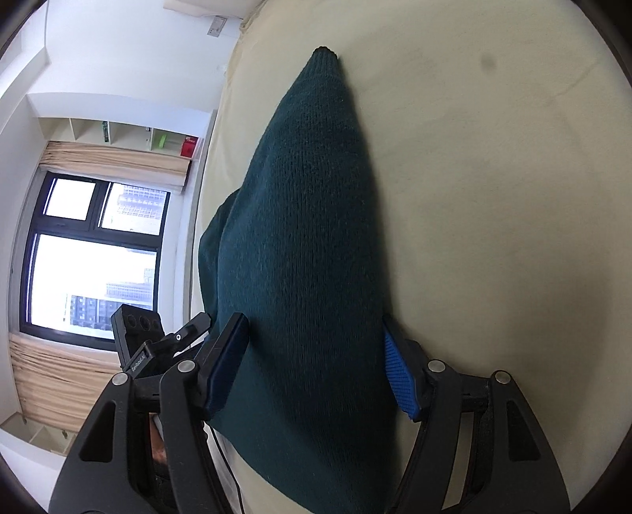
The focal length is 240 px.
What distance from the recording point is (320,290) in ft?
0.35

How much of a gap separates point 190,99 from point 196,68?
1.096ft

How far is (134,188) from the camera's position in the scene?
95.18 inches

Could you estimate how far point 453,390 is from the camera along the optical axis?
0.06 m

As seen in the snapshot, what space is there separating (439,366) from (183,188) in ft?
9.97

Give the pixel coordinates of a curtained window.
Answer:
[95, 257]

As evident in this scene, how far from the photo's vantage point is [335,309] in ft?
0.34

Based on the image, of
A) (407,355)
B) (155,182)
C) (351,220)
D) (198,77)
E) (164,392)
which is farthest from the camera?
(155,182)

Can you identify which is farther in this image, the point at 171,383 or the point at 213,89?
the point at 213,89

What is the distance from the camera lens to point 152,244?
2457 mm

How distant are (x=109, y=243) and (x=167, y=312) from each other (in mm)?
1094

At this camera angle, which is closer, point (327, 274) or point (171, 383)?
point (171, 383)

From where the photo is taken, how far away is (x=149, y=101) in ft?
5.02

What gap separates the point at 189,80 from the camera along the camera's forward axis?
4.965 feet

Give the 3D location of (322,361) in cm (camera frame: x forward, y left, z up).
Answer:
(10.3, -0.7, -4.7)

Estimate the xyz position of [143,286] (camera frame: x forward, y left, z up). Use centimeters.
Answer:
(236.3, 190.3, -34.9)

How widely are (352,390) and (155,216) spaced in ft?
10.22

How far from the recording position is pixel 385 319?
0.358 feet
